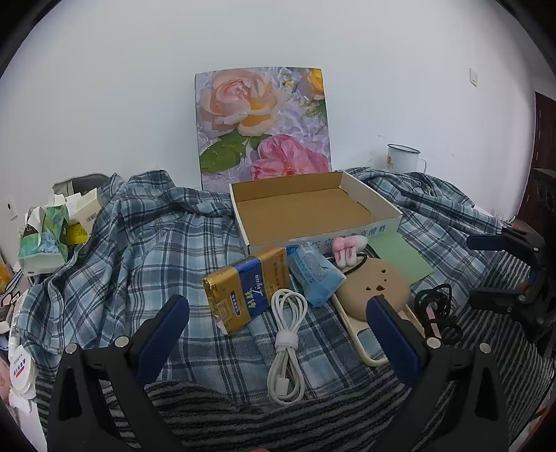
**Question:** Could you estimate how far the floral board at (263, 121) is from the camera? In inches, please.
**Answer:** 16.3 in.

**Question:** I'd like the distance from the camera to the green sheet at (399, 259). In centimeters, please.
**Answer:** 25.2 cm.

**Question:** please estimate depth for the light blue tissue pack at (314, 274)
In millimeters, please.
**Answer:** 207 mm.

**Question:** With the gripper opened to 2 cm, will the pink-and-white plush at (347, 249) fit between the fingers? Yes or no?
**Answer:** No.

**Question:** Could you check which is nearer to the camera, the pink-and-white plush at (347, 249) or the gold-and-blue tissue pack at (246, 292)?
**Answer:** The gold-and-blue tissue pack.

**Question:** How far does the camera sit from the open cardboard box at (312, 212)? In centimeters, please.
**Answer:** 36.3 cm.

